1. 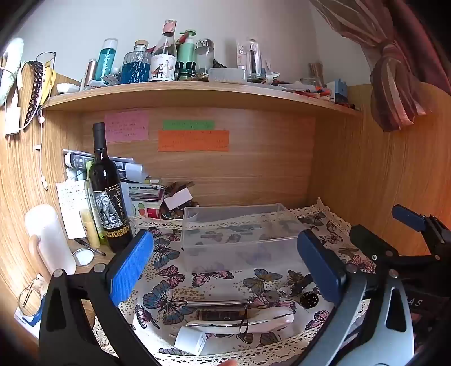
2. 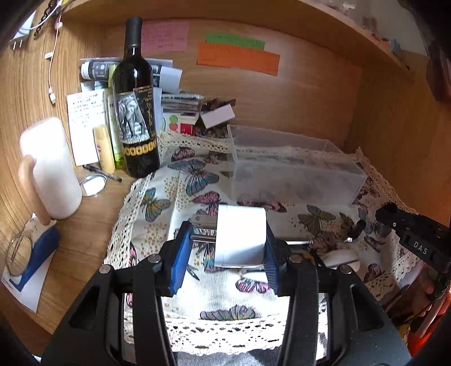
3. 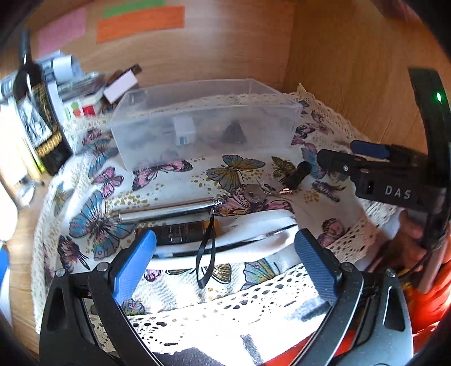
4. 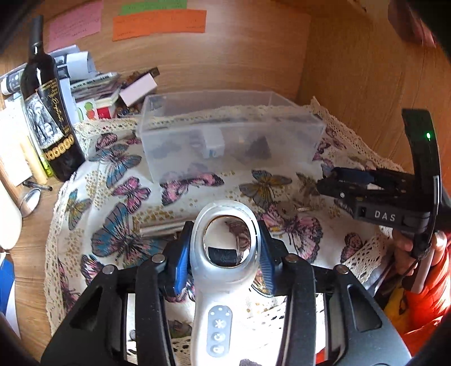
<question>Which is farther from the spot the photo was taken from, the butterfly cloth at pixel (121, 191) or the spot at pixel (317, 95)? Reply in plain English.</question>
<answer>It's the spot at pixel (317, 95).</answer>
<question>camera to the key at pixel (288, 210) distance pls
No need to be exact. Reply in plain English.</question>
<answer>I'd estimate 194 mm.</answer>
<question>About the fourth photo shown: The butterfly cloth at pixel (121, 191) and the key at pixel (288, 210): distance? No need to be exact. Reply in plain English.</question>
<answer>Best guess: 204 mm.</answer>
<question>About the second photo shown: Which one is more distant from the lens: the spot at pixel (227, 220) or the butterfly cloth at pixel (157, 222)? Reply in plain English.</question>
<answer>The butterfly cloth at pixel (157, 222), it's more distant.</answer>
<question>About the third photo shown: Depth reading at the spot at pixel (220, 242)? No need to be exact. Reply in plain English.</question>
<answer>Roughly 114 mm from the viewpoint.</answer>
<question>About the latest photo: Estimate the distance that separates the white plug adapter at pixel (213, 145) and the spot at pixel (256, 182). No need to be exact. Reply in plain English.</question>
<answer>75 mm or so.</answer>
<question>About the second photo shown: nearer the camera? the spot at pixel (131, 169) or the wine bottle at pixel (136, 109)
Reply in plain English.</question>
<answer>Closer: the wine bottle at pixel (136, 109)</answer>
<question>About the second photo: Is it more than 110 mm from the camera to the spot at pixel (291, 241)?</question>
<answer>Yep</answer>
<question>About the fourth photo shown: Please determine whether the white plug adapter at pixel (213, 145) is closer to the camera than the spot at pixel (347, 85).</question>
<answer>Yep</answer>
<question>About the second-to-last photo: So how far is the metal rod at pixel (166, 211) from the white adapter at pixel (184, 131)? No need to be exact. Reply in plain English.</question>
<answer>Just about 96 mm.</answer>
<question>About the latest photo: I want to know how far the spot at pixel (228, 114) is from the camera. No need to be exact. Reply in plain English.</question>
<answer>It's about 366 mm away.</answer>
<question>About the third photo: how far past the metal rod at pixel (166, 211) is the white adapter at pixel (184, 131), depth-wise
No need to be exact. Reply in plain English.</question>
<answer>35 mm farther.</answer>
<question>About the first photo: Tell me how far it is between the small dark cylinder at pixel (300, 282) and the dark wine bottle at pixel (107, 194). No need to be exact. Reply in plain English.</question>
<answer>My estimate is 402 mm.</answer>
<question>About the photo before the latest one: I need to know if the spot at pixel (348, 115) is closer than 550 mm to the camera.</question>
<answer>Yep</answer>
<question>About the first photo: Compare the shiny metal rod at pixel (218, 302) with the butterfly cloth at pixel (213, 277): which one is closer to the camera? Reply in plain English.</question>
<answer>That's the shiny metal rod.</answer>
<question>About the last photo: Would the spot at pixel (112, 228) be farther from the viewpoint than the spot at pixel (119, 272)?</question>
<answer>Yep</answer>
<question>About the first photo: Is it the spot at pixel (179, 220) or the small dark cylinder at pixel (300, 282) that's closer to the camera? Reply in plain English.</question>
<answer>The small dark cylinder at pixel (300, 282) is closer to the camera.</answer>
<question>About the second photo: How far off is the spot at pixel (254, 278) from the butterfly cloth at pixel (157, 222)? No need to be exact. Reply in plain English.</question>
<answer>Estimated: 136 mm.</answer>
